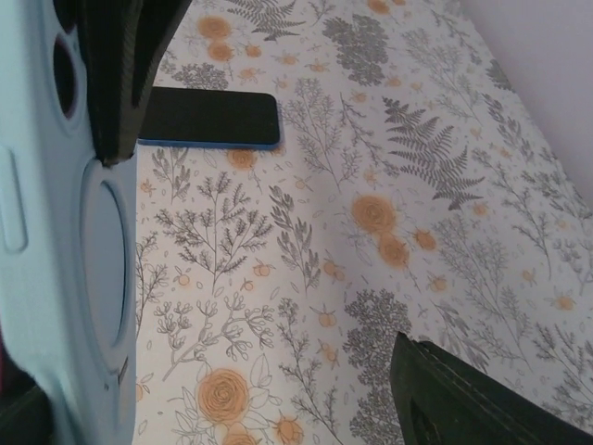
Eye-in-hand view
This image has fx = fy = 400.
<question>which way do i move the gripper sideways to get away from the phone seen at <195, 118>? Answer in JSON.</question>
<answer>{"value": "right"}</answer>
<question>Identify the direction, left or right, in which the blue case seen at <58, 201> must move to be horizontally centred in the picture. Answer in JSON.</question>
<answer>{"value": "right"}</answer>
<question>fingertips short of the phone after moving the gripper 20 cm forward? Answer in JSON.</question>
<answer>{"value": true}</answer>
